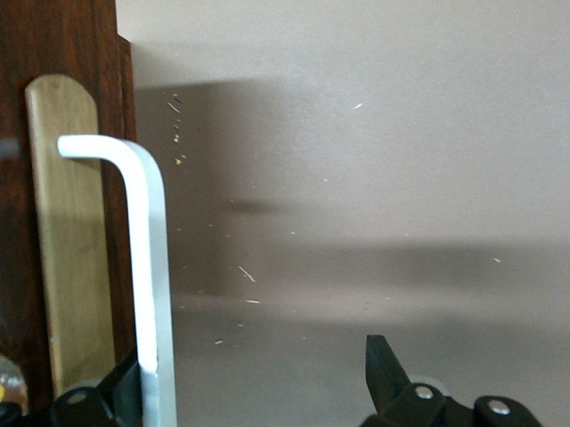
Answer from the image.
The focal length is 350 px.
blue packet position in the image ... Blue packet not visible
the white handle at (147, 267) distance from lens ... 11.8cm
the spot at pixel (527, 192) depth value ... 22.5cm
